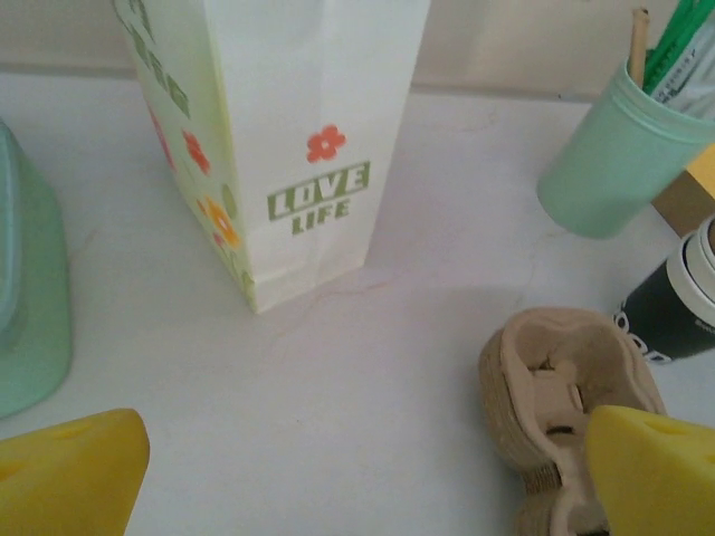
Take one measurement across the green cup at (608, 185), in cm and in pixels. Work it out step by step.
Actual size ~ 15.2 cm
Edges: (574, 233), (665, 107)
Size in the image = sqrt((665 - 574)**2 + (233 - 107)**2) = 155 px
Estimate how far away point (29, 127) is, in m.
0.45
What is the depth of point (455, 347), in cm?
37.9
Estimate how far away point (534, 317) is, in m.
0.31
